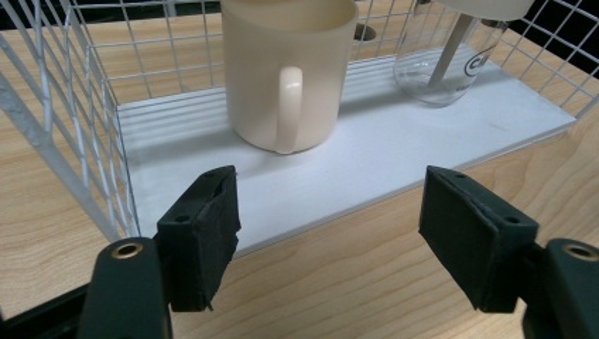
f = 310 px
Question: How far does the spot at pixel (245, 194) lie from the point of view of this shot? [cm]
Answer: around 20.0cm

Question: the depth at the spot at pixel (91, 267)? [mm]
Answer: around 174mm

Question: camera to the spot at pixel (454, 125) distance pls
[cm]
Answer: around 26.9cm

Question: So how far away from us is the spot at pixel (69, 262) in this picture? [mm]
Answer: around 174mm

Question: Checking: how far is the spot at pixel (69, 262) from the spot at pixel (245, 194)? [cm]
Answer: around 10.6cm

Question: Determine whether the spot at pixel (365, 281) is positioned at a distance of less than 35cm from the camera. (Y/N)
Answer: Y

